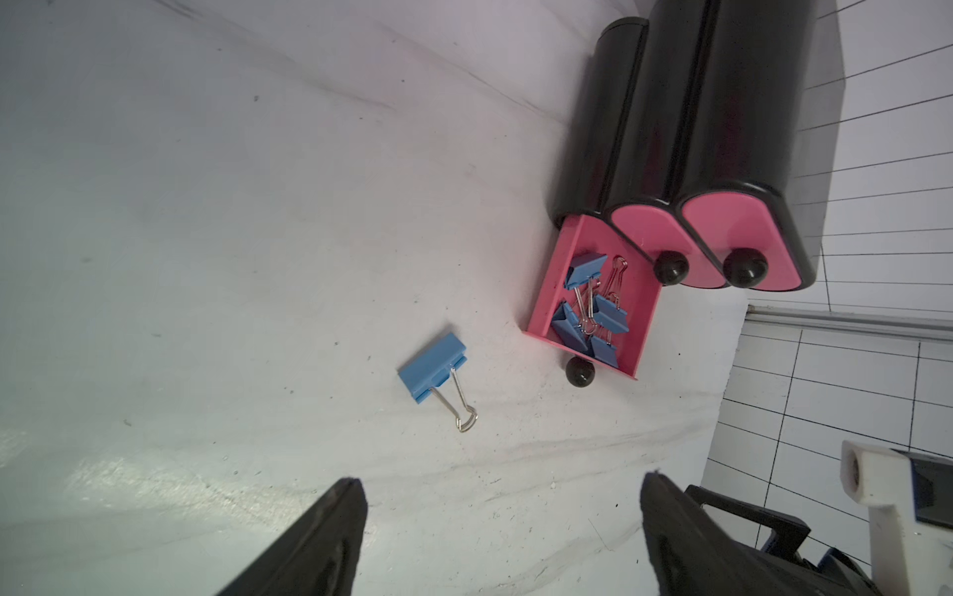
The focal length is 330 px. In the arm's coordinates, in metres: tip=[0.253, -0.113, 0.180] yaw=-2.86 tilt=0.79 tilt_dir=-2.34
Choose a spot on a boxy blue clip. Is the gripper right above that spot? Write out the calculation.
Boxy blue clip: pixel (428, 371)
Where the gripper would land: (323, 358)
Offset right in the image ≈ 0.068 m
Offset up in the image ≈ -0.019 m
Image right, in the arm's axes = (cos(yaw), sin(yaw)) = (cos(-2.86), sin(-2.86)) = (-0.961, -0.278)
Image up, in the arm's axes = (-sin(yaw), cos(yaw)) = (0.278, -0.961)
Move = offset right × image right + offset up × image up = 0.068 × (-0.961, -0.278) + (-0.019) × (0.278, -0.961) = (-0.071, -0.001) m
New position = tip + move = (0.253, -0.113) + (-0.071, -0.001) = (0.182, -0.114) m
Length of the move = √((-0.071)² + (-0.001)²) = 0.071 m
Lined up (within 0.02 m)? 0.071 ≥ 0.02, so no
